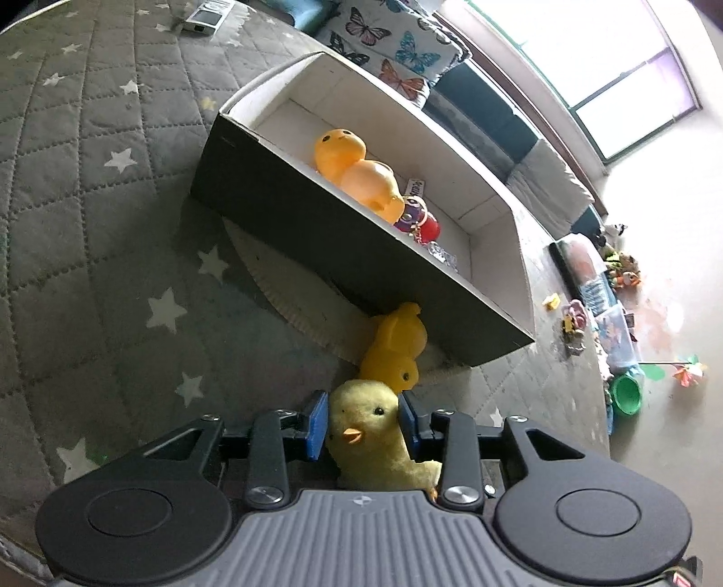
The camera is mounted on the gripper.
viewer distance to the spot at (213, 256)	18.8 centimetres
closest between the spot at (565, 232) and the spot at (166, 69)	the spot at (166, 69)
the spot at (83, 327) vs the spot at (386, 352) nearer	the spot at (83, 327)
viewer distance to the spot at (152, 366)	14.5 centimetres
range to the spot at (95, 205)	14.6 centimetres
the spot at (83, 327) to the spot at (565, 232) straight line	233.5 centimetres
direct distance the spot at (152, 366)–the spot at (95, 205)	10.8 centimetres
